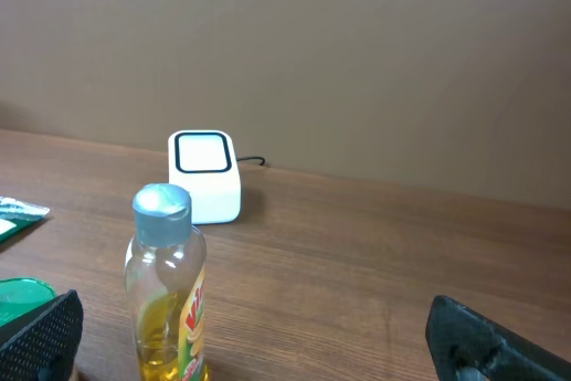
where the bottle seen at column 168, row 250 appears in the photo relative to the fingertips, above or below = above
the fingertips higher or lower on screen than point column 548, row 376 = higher
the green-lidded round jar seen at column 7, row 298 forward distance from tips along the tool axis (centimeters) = 10
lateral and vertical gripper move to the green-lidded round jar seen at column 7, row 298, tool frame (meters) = 0.16 to the left and 0.09 down
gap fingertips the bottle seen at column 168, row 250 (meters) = 0.11
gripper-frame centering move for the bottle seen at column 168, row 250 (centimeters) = 5 to the left and 4 down
